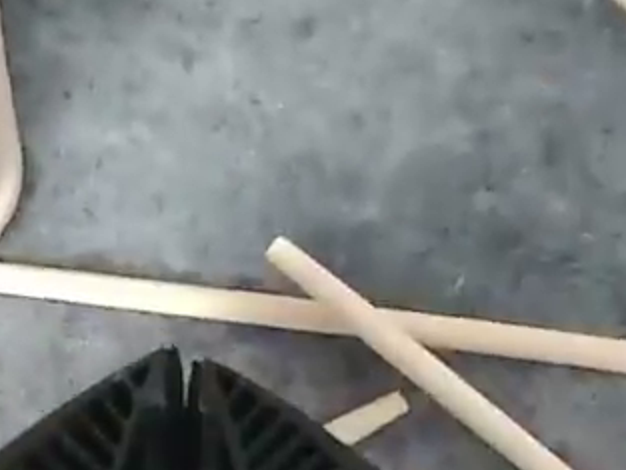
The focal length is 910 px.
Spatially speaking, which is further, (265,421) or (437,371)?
(437,371)

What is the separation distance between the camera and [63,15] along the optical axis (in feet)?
0.538

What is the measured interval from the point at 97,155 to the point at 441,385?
0.072 metres

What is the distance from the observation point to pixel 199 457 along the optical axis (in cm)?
11.6

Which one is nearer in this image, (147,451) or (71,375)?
(147,451)

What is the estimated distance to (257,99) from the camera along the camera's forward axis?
164 mm

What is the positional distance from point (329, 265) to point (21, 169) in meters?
0.057

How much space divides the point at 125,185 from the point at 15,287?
2.6 cm

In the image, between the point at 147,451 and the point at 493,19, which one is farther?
the point at 493,19

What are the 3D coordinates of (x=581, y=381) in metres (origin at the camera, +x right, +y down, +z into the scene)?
(0.045, 0.025, 0.159)

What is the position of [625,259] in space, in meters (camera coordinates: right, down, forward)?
(0.053, 0.004, 0.163)

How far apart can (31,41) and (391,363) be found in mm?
87

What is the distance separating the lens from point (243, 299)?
0.157 m

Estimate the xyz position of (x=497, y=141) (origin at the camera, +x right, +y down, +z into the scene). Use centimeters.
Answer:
(3.2, -1.7, 16.5)

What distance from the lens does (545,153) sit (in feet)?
0.540

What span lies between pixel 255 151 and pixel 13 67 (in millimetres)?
47

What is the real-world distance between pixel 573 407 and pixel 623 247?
0.095 feet

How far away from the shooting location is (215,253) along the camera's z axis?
0.160 m

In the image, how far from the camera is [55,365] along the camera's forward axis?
155mm

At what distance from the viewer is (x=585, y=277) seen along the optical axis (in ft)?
0.531

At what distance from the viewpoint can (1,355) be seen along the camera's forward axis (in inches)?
6.09
